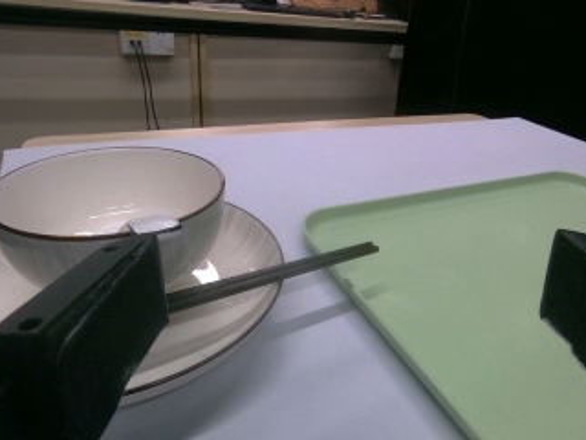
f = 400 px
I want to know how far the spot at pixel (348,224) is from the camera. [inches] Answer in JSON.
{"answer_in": 13.3}
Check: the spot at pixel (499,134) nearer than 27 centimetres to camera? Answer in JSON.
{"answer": false}
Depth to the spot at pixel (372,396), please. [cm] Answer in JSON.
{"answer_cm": 19.8}
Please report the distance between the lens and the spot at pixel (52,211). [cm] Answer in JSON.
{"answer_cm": 24.2}
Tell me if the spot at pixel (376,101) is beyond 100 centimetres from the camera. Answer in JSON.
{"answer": true}
